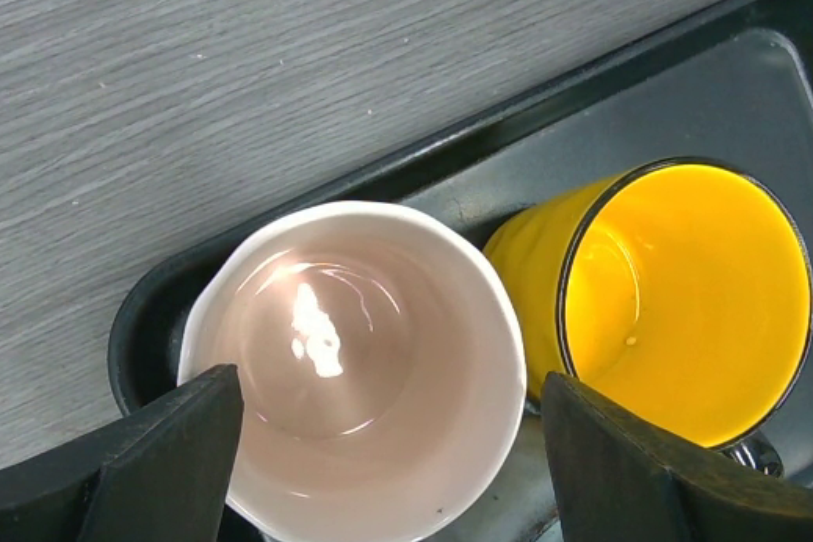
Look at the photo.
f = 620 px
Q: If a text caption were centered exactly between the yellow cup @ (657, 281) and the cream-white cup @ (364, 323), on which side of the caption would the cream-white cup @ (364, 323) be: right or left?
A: Left.
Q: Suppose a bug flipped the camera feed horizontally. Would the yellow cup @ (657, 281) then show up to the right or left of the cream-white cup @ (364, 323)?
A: Left.
